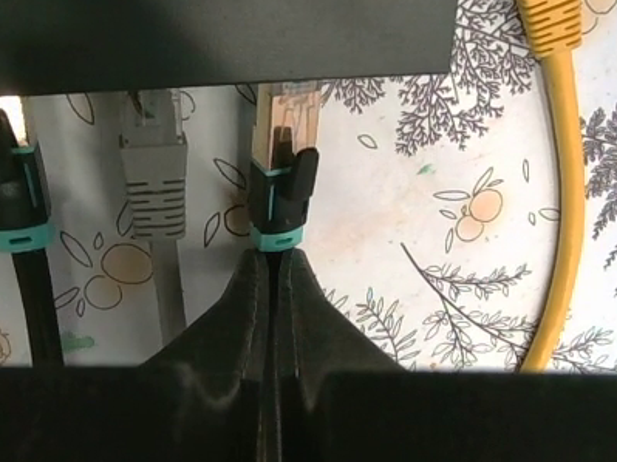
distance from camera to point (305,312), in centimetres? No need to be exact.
10 cm.
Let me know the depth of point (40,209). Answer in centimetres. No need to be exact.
12 cm.
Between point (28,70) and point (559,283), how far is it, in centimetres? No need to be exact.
15 cm.
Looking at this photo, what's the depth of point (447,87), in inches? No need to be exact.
6 in.
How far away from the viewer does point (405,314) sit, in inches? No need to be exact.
7 in.
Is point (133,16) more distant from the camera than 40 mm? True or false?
True.
